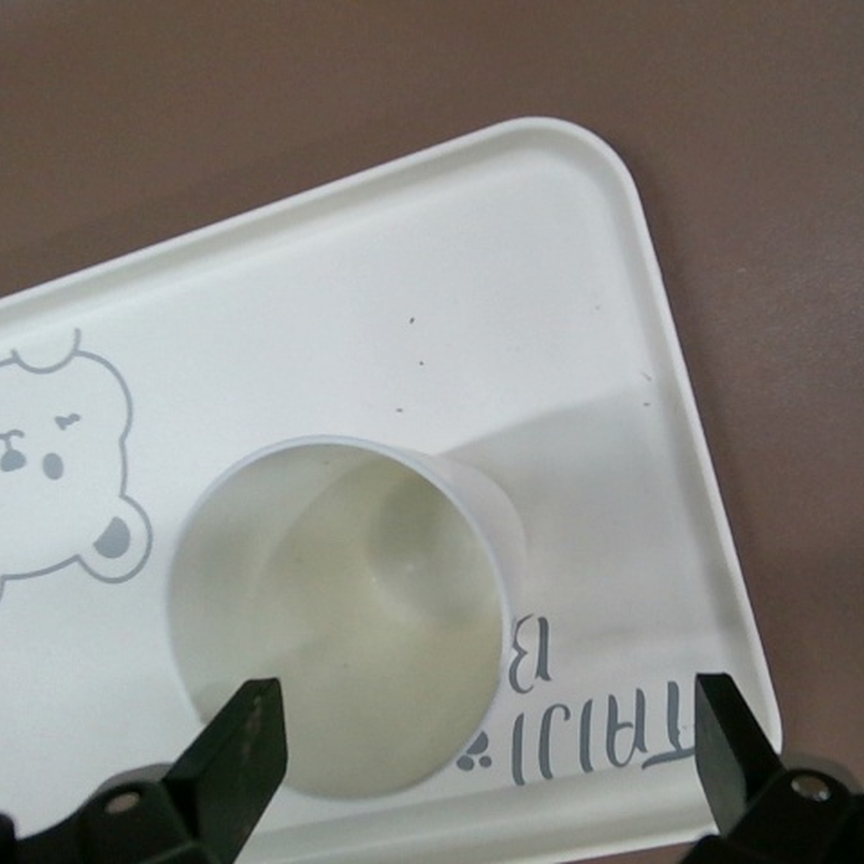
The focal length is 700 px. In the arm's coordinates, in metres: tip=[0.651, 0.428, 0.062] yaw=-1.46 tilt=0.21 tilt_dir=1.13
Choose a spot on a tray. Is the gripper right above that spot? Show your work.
Tray: pixel (461, 301)
Spot straight below the gripper: (489, 688)
Offset right in the image ≈ -0.022 m
Offset up in the image ≈ 0.102 m
Image right, in the arm's axes = (cos(yaw), sin(yaw)) = (cos(-1.46), sin(-1.46)) = (0.111, -0.994)
Image up, in the arm's axes = (-sin(yaw), cos(yaw)) = (0.994, 0.111)
Move = offset right × image right + offset up × image up = -0.022 × (0.111, -0.994) + 0.102 × (0.994, 0.111) = (0.099, 0.033) m
New position = tip + move = (0.651, 0.428) + (0.099, 0.033) = (0.750, 0.461) m
Length of the move = √(0.099² + 0.033²) = 0.104 m
Lined up (within 0.02 m)? 0.104 ≥ 0.02, so no
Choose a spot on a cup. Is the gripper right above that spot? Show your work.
Cup: pixel (348, 567)
Spot straight below the gripper: (489, 688)
Offset right in the image ≈ -0.053 m
Offset up in the image ≈ 0.019 m
Image right, in the arm's axes = (cos(yaw), sin(yaw)) = (cos(-1.46), sin(-1.46)) = (0.111, -0.994)
Image up, in the arm's axes = (-sin(yaw), cos(yaw)) = (0.994, 0.111)
Move = offset right × image right + offset up × image up = -0.053 × (0.111, -0.994) + 0.019 × (0.994, 0.111) = (0.013, 0.055) m
New position = tip + move = (0.651, 0.428) + (0.013, 0.055) = (0.664, 0.483) m
Length of the move = √(0.013² + 0.055²) = 0.057 m
Lined up (within 0.02 m)? 0.057 ≥ 0.02, so no
